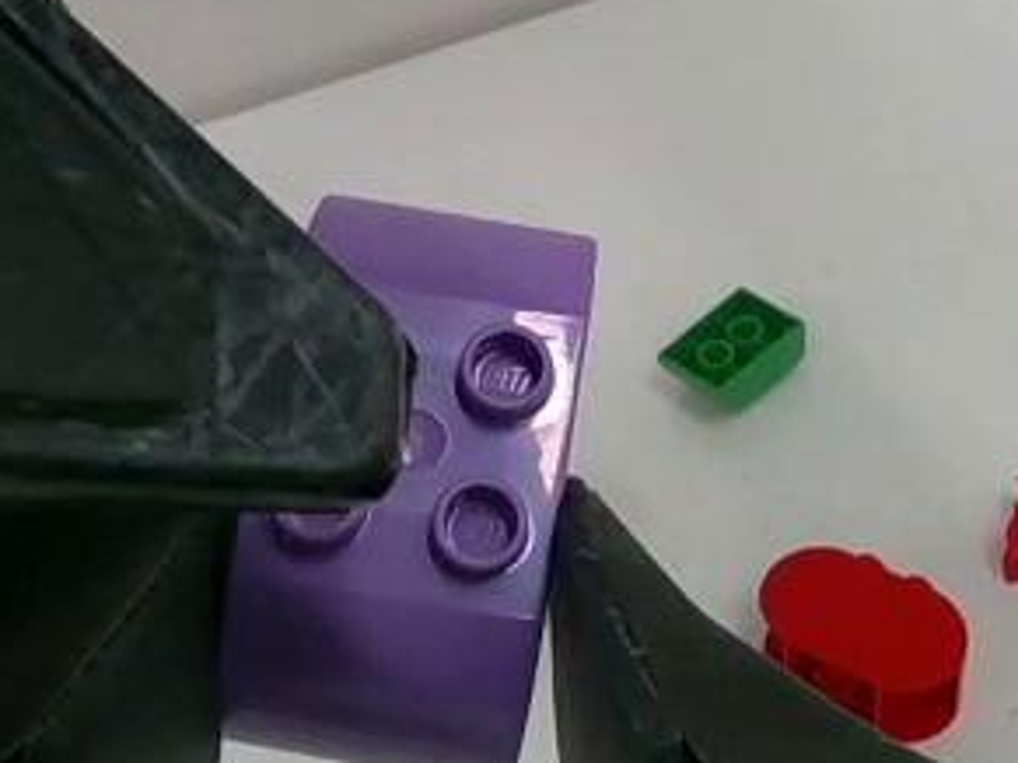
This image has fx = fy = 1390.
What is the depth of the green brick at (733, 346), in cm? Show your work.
True size ≈ 3.6 cm
Opposite edges: (708, 316), (769, 388)
Size in pixels = √((769 − 708)² + (388 − 316)²) = 94 px
Depth = focal length × true size ÷ size in pixels = 1390 × 3.6 ÷ 94 = 53.2 cm
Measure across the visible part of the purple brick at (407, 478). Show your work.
True size ≈ 5.7 cm
Opposite edges: (361, 759), (451, 217)
Size in pixels = √((451 − 361)² + (759 − 217)²) = 549 px
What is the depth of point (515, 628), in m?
0.13
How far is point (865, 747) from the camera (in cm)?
8.0
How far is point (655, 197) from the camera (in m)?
0.62
